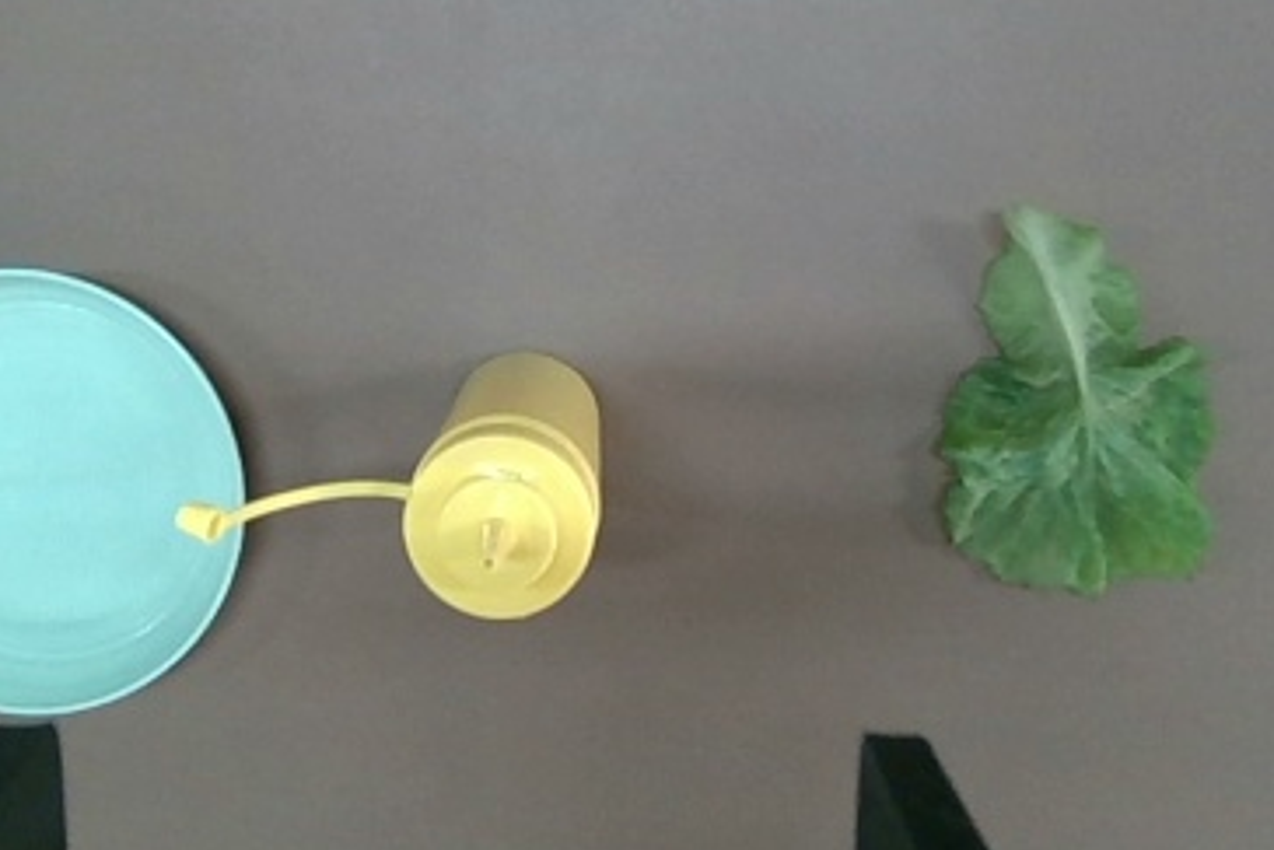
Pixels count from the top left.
Question: Can I get the width of the leaf, in cm? Reply in plain English.
Answer: A grasp on the leaf requires a jaw opening of about 10.7 centimetres.

Question: Can you estimate how long the leaf is, in cm? Reply in plain English.
Answer: Taking its longest dimension, the leaf measures about 15.7 centimetres.

Question: I'd like to know the distance between the leaf @ (1079,435) and the round mint-green plate @ (12,428). Use cm. Reply in plain English.
Answer: Taking depth into account, the leaf @ (1079,435) and the round mint-green plate @ (12,428) are 46.2 centimetres apart.

